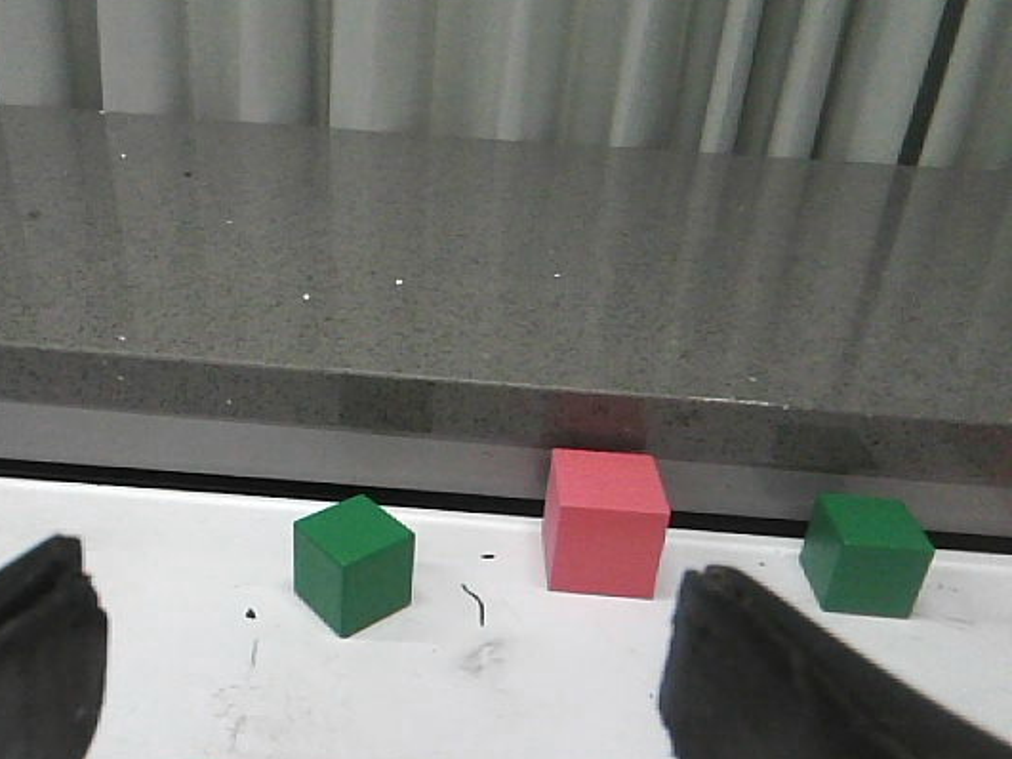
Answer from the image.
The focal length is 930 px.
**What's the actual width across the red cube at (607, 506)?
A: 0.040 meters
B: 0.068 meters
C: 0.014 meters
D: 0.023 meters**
B

